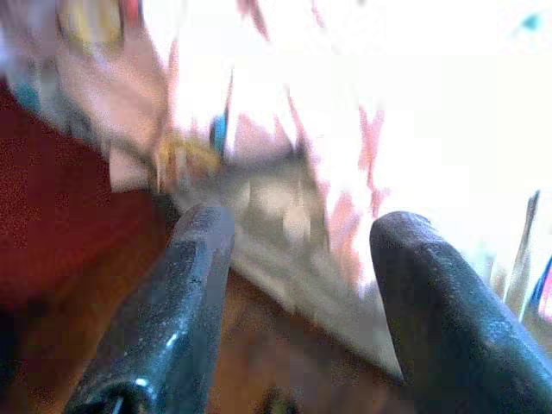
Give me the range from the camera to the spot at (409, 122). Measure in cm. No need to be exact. 32 cm
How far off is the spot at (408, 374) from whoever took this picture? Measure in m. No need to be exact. 0.08 m
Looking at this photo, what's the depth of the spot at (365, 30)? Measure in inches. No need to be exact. 13 in
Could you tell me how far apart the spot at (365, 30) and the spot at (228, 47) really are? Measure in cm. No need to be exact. 13 cm
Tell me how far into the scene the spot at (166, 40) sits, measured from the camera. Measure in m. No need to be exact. 0.29 m
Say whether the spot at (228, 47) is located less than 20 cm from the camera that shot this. no
